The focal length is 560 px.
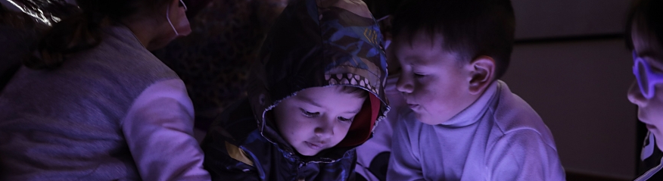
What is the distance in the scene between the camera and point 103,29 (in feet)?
3.48

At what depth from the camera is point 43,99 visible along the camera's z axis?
97 cm

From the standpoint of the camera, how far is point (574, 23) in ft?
7.73

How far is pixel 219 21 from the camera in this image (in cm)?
149

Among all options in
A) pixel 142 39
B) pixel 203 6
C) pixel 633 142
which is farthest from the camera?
pixel 633 142

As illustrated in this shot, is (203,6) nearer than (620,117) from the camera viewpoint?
Yes

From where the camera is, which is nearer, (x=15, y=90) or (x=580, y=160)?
(x=15, y=90)

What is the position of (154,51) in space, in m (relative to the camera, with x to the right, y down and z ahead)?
(-0.48, -0.11, 1.52)

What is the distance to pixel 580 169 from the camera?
7.98ft

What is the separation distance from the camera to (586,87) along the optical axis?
2.33 m

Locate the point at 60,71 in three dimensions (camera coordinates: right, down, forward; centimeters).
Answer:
(-48, -3, 99)

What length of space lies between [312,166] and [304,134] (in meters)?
0.12

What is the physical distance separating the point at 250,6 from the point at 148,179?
64 centimetres

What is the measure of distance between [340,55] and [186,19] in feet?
1.48

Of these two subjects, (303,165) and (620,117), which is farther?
(620,117)

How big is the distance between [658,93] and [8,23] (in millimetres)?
1256

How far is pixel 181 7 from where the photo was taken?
4.15 ft

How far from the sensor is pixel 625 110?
2.26 metres

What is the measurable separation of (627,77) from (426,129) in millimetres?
1351

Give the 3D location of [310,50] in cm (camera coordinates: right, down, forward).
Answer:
(-4, -7, 101)

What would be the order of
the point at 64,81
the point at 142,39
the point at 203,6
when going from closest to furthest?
the point at 64,81, the point at 142,39, the point at 203,6

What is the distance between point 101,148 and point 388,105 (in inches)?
21.7

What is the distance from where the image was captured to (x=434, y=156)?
126 centimetres
